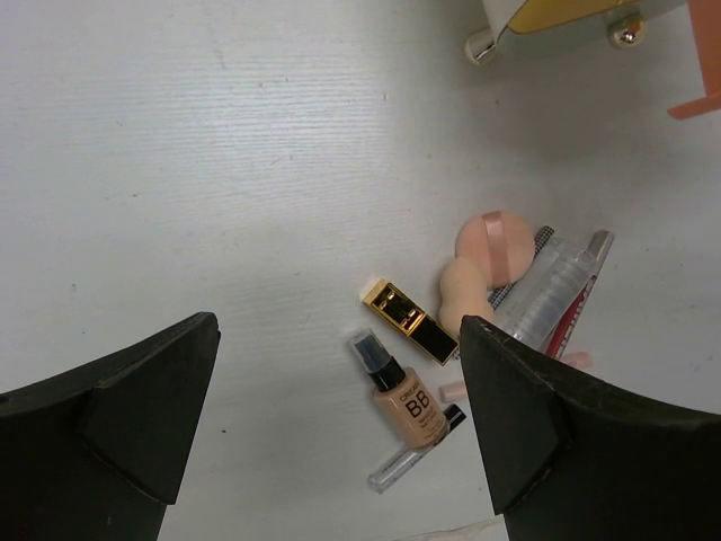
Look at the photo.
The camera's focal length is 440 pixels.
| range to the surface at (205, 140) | 12.1 inches. |
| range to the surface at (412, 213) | 13.3 inches. |
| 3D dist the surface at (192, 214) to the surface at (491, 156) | 9.1 inches. |
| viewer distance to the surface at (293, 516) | 13.3 inches. |
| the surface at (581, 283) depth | 12.9 inches. |
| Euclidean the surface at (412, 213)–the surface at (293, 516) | 9.8 inches. |
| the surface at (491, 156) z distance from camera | 13.6 inches. |
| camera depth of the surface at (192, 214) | 12.2 inches. |
